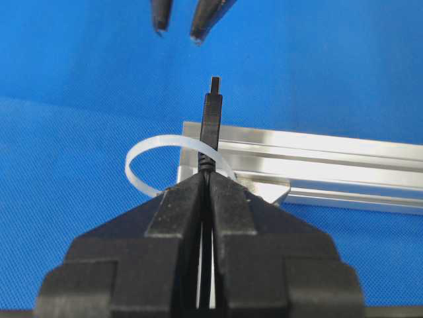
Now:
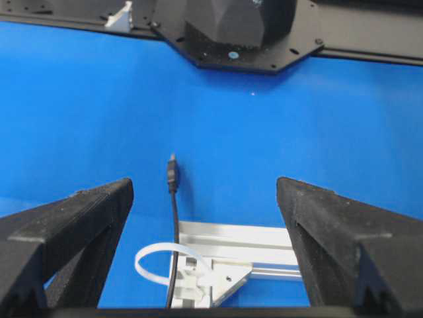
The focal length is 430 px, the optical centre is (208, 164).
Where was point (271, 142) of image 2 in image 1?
[310, 35]
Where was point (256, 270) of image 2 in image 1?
[293, 191]
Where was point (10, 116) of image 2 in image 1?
out of view
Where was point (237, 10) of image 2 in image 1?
out of view
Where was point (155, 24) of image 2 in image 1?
out of view
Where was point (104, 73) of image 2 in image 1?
out of view
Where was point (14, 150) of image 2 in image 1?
out of view
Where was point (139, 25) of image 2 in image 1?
out of view
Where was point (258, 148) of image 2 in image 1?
[293, 41]
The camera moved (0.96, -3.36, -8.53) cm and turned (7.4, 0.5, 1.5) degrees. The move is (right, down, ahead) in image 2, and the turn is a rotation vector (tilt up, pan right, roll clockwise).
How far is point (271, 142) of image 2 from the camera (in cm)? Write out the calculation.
Same point in image 1: (310, 35)
Lens distortion: small
Corrected for the turn = (310, 35) rotated by (-7.4, -0.5, -1.5) degrees = (300, 91)
Disparity in y = 91 - 142 = -51 px
Pixels from centre = 91 - 164 = -73 px
Depth = (focal length * move down - pixels from centre * move ahead) / disparity = (430 * (-3.36) - (-73) * (-8.53)) / (-51) = (-1444.8 - 622.69) / (-51) = -2067.49 / (-51) = 40.5 cm
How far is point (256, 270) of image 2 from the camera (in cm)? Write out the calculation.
Same point in image 1: (293, 191)
Lens distortion: small
Corrected for the turn = (293, 191) rotated by (-7.4, -0.5, -1.5) degrees = (292, 245)
Disparity in x = 292 - 256 = 36 px
Pixels from centre = 292 - 208 = 84 px
Depth = (focal length * move right - pixels from centre * move ahead) / disparity = (430 * 0.96 - 84 * (-8.53)) / 36 = (412.8 - (-716.52)) / 36 = 1129.32 / 36 = 31.4 cm
